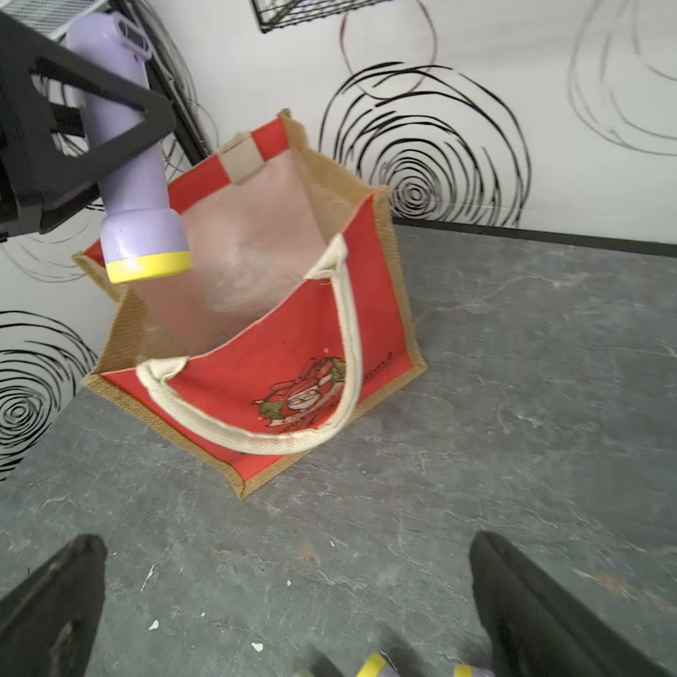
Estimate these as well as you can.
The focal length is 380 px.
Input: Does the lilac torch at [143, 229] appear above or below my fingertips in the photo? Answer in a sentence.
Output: In the photo, the lilac torch at [143, 229] is above the fingertips.
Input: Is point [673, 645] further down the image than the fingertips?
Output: Yes.
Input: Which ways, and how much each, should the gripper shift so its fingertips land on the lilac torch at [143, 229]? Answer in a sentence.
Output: Expressed in the hand's own frame, the displacement to the lilac torch at [143, 229] is 8.0 cm left, 4.6 cm up and 14.2 cm forward.
